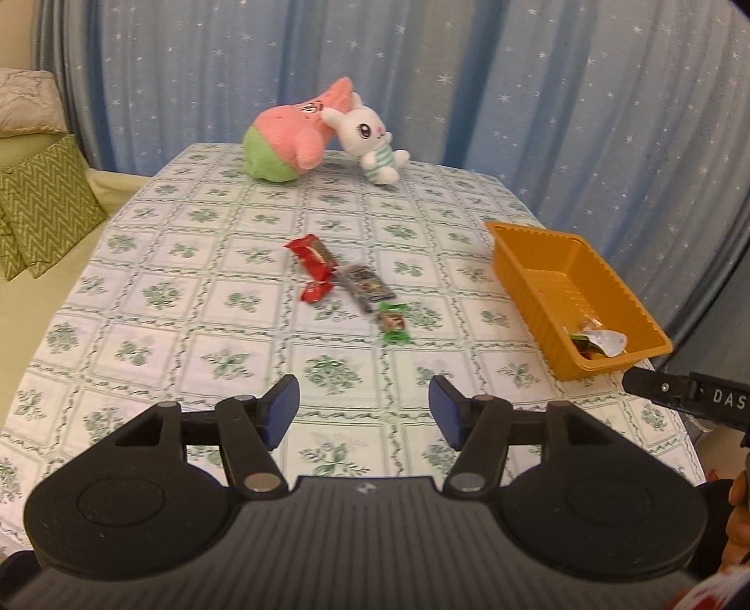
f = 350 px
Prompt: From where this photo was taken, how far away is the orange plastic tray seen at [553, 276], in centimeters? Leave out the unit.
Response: 51.6

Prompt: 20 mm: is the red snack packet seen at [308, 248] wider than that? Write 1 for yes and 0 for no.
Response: 1

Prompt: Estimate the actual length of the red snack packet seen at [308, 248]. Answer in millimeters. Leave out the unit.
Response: 59

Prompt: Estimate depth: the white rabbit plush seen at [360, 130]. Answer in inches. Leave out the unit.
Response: 22.3

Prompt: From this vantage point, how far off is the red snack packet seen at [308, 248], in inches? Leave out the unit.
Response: 15.7

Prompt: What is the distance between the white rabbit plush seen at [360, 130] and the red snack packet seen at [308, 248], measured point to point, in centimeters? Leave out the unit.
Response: 29.6

